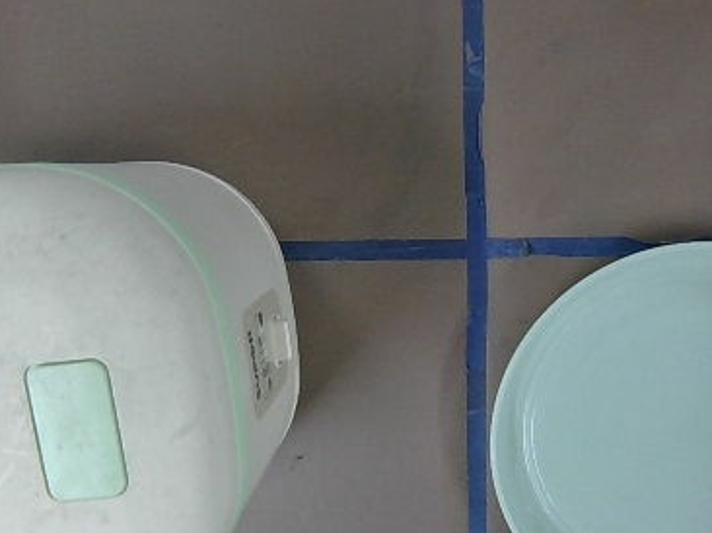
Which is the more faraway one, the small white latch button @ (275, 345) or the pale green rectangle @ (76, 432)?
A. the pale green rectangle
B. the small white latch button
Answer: B
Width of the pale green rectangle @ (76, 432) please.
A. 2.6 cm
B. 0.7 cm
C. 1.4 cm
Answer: A
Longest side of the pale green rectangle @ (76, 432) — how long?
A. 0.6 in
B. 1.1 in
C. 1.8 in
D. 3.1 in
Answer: C
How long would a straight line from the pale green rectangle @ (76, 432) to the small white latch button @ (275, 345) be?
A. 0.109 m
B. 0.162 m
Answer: A
